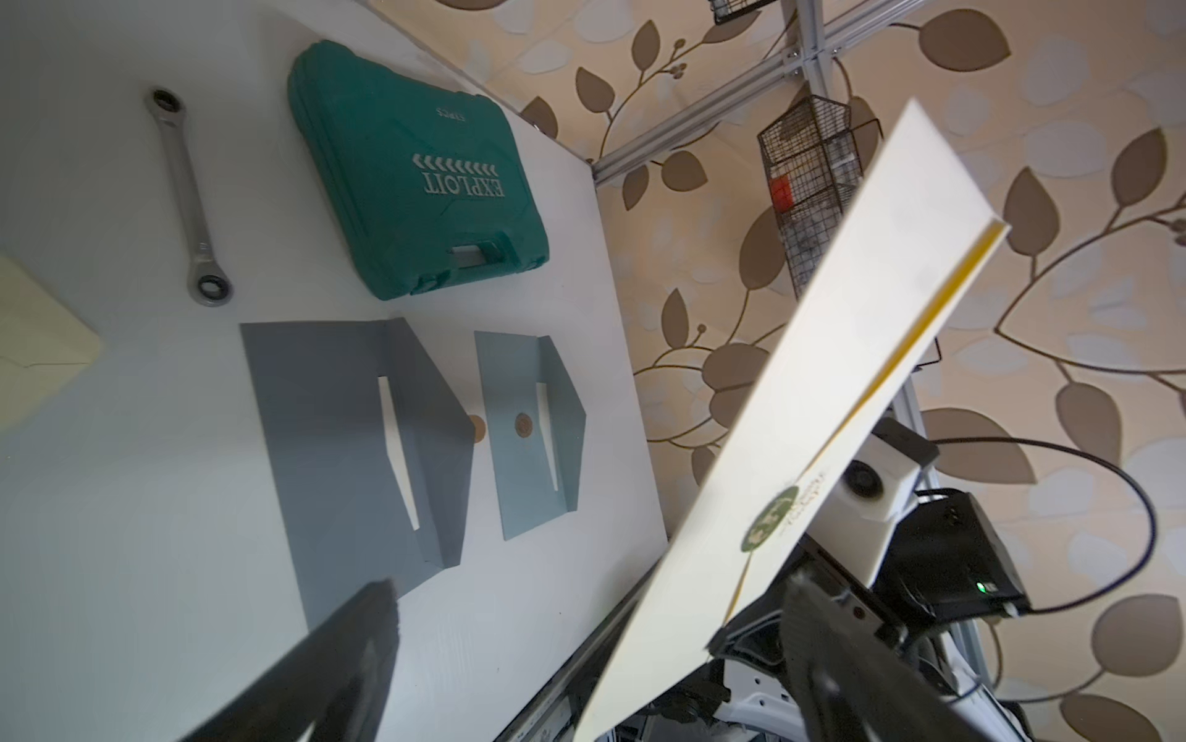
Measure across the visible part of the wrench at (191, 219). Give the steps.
Real size ≈ 14.1 cm
Edges: (158, 87), (214, 306)
Size in pixels = sqrt((214 - 158)^2 + (306 - 87)^2) = 226 px
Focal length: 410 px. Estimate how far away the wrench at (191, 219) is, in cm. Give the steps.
Distance from the camera = focal length * real size / size in pixels = 410 * 14.1 / 226 = 25.6 cm
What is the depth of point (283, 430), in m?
0.296
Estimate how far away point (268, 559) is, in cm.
27.4
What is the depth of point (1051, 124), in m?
0.542
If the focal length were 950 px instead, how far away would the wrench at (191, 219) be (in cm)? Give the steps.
Distance from the camera = focal length * real size / size in pixels = 950 * 14.1 / 226 = 59.3 cm
